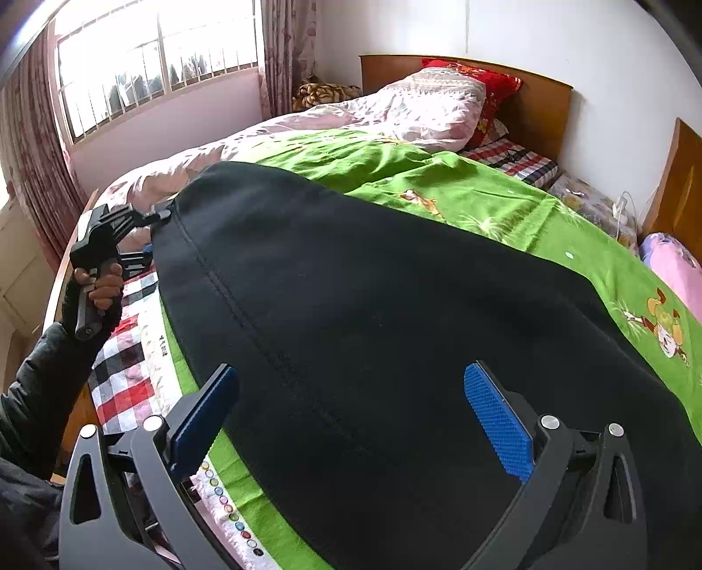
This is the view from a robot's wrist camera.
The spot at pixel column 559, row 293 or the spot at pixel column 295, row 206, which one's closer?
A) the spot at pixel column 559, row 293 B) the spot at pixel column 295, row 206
A
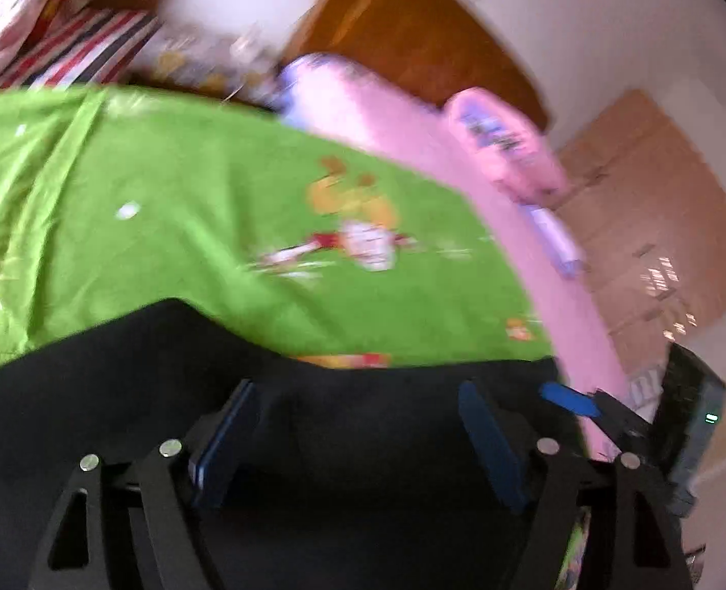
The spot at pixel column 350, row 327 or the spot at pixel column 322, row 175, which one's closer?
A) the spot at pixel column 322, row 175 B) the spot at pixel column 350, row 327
B
